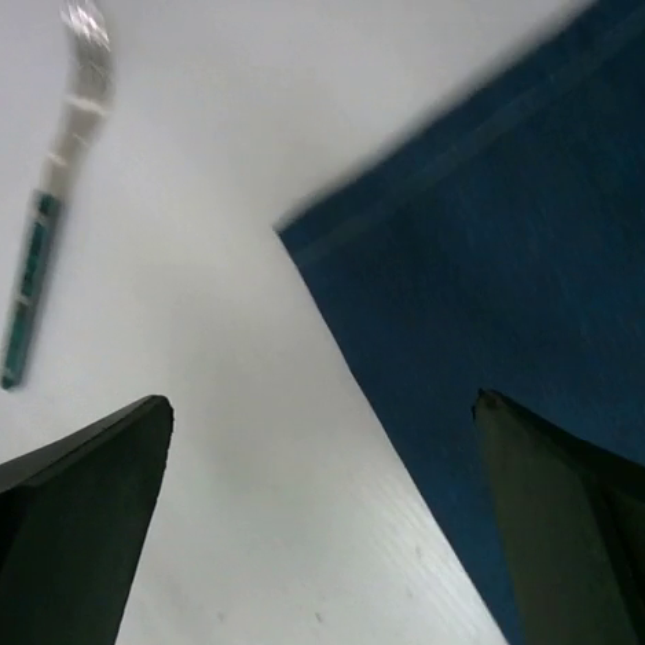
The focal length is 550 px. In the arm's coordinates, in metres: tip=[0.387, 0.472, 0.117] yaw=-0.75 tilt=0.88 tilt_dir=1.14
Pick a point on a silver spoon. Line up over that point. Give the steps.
Silver spoon: at (85, 103)
Where the gripper would land: (400, 370)
Error right in the image ≈ -0.165 m
Error up in the image ≈ 0.133 m
Image right, in the arm's axes = (cos(yaw), sin(yaw)) = (cos(-0.75), sin(-0.75)) = (0.732, -0.682)
Image up, in the arm's axes = (-sin(yaw), cos(yaw)) = (0.682, 0.732)
Move = error right × image right + error up × image up = -0.165 × (0.732, -0.682) + 0.133 × (0.682, 0.732) = (-0.030, 0.210) m
Goal = tip + move = (0.387, 0.472) + (-0.030, 0.210) = (0.357, 0.682) m
Distance to move = √((-0.030)² + 0.210²) = 0.212 m
Lined up before moving (within 0.02 m)? 0.212 ≥ 0.02, so no
